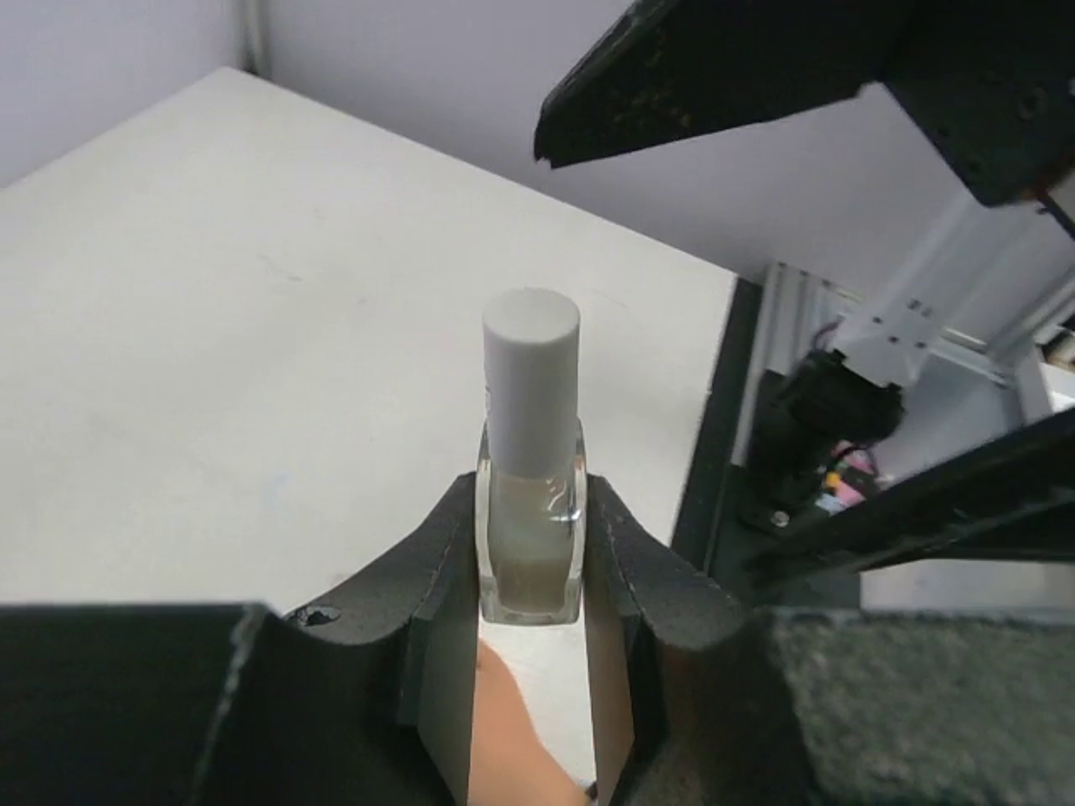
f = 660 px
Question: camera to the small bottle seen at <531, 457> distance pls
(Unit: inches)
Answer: 4.5in

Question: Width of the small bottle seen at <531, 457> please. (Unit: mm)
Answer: 20mm

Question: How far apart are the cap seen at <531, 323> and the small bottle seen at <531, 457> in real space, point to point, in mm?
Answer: 25mm

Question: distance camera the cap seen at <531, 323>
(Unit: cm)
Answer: 10.2cm

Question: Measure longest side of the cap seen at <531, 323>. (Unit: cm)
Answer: 3.3cm

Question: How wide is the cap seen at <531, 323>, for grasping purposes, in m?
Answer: 0.015m

